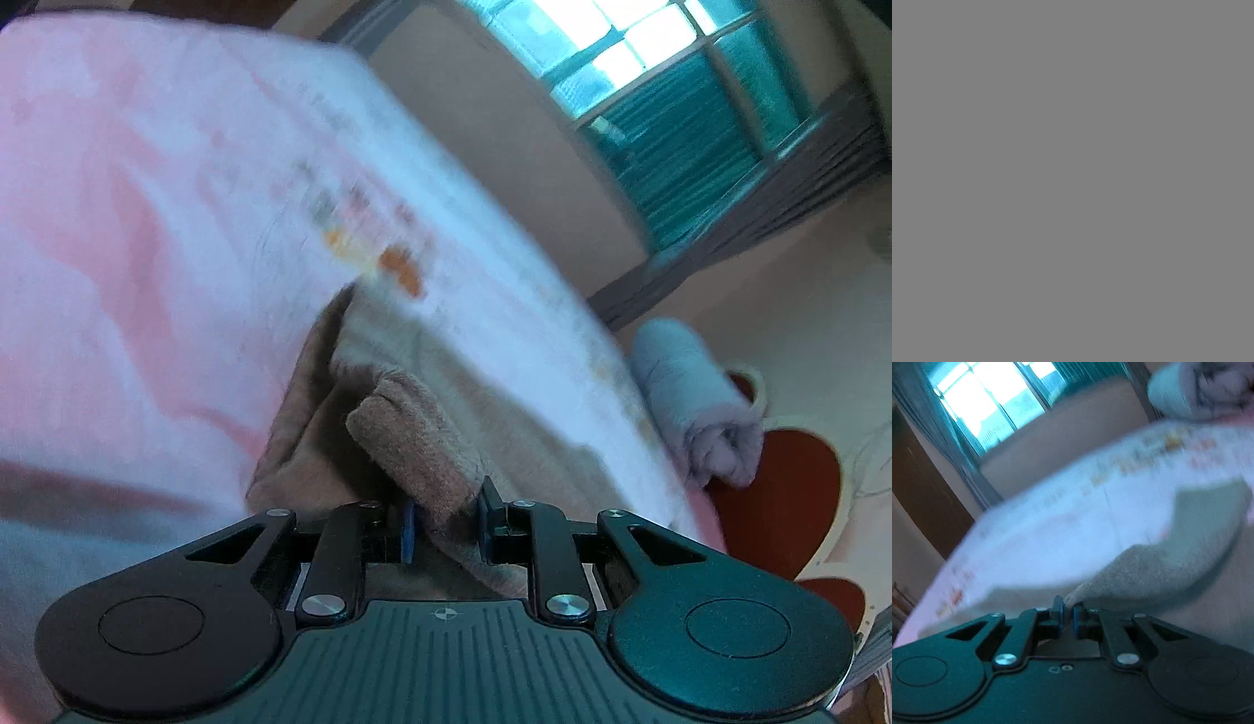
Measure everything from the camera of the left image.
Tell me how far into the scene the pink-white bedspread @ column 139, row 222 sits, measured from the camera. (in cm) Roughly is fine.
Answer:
About 12 cm.
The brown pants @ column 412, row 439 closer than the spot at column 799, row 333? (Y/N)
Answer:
Y
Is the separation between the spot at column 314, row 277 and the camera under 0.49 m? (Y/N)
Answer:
Y
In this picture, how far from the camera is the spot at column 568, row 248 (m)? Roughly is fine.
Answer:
The spot at column 568, row 248 sits about 1.79 m away.
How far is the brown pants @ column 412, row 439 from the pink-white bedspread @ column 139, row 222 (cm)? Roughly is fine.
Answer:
approx 14 cm
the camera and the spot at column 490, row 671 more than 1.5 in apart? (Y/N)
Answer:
Y
